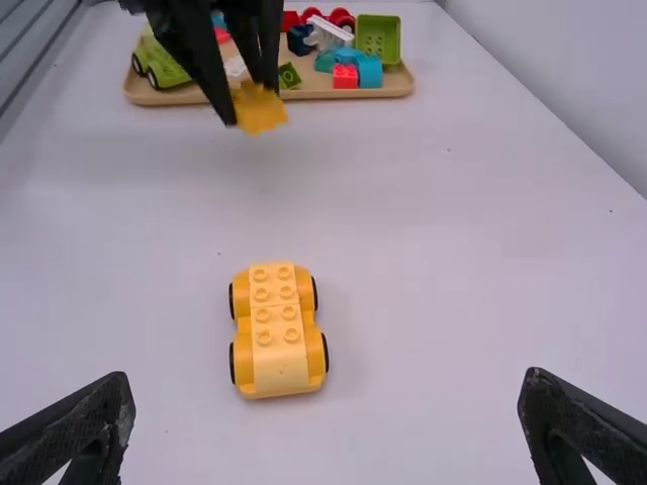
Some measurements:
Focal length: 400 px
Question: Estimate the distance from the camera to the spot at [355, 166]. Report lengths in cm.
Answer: 42.2 centimeters

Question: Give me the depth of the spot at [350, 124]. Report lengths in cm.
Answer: 47.6 centimeters

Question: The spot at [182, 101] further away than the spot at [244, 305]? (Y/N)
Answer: Y

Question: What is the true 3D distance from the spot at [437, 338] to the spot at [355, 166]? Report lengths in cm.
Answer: 20.9 centimeters

